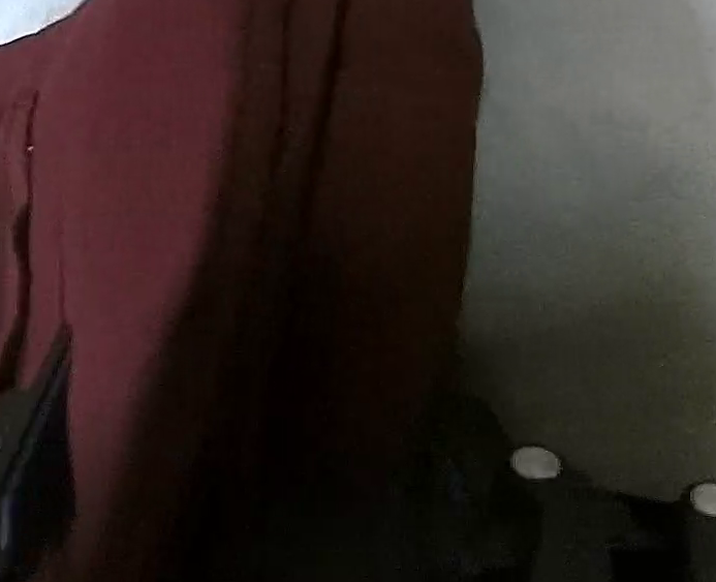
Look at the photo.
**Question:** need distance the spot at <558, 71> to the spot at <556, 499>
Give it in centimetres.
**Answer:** About 8.4 cm apart.

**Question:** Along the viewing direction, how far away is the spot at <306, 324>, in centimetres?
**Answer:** Depth: 11.0 cm.

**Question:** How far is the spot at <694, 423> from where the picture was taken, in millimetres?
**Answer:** That's 103 mm.

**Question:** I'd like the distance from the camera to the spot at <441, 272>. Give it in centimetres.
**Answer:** Close to 11.7 cm.

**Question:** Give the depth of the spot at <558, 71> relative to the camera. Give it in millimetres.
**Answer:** That's 122 mm.

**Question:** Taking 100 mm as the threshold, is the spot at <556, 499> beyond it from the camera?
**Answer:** no

